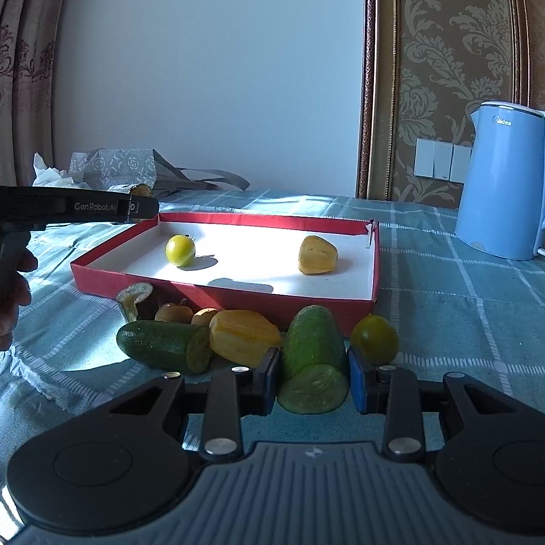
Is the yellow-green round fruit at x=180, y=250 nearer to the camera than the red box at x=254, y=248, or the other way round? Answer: yellow-green round fruit
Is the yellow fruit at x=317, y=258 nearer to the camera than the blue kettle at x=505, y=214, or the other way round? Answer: yellow fruit
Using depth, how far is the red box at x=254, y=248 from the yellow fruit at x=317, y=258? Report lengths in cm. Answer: 9.5
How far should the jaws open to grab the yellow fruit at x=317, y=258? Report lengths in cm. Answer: 4.1
